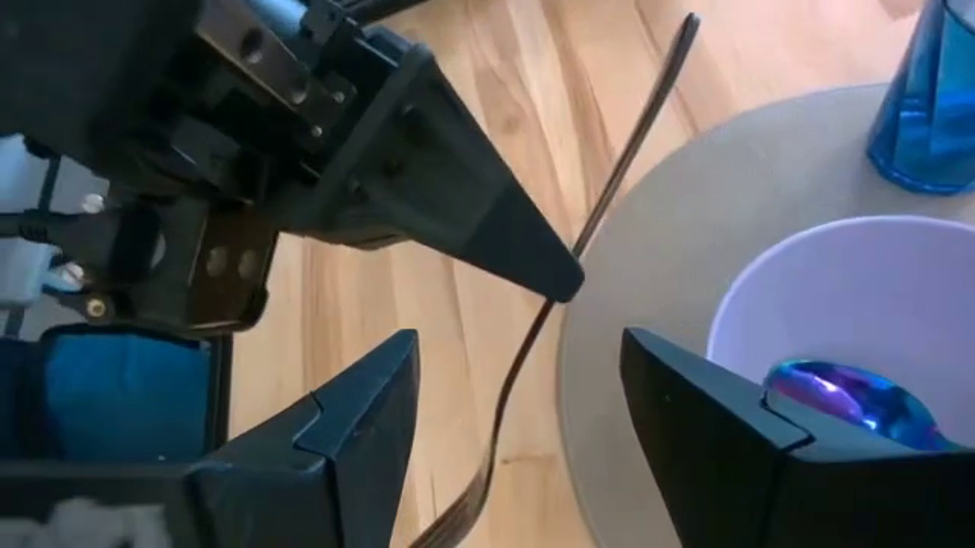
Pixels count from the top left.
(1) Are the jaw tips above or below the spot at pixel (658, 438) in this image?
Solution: Above.
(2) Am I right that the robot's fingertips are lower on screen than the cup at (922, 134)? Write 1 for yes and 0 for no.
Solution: 1.
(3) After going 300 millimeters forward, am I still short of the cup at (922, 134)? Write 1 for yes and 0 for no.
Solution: 0
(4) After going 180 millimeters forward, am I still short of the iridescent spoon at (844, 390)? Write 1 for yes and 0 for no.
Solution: 0
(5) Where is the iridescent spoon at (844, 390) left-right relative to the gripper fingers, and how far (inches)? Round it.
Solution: 6 inches to the right.
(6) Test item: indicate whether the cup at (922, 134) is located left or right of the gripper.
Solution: Right.
